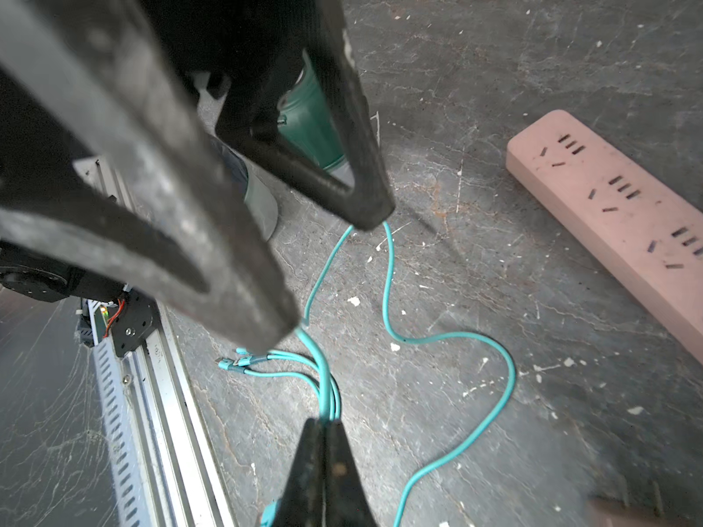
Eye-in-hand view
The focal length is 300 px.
**Depth of pixel 152,480 minus depth of pixel 588,380? Use meters. Tell me briefly.**
Around 0.088 meters, I think.

**what is distance of pixel 185,450 to the camera
Use meters. Tell me briefly.**
Depth: 0.286 meters.

**How far is pixel 573,147 from where the picture was taken? Use meters. Answer in a sentence.**
Pixel 573,147 sits about 0.220 meters away.

**Identify the one closer to the camera: pixel 145,373 or pixel 502,397. Answer in a sentence.**
It's pixel 502,397.

**Along the viewing direction, how far away is pixel 170,370? Use meters. Tell me briefly.**
About 0.326 meters from the camera.

**How far off is pixel 573,147 from pixel 170,370? Use meters. Tell me briefly.**
Best guess: 0.426 meters.

**What's the as-the-crow-flies distance from pixel 185,450 to pixel 145,373? Use meters. Tell me briefly.**
roughly 0.109 meters

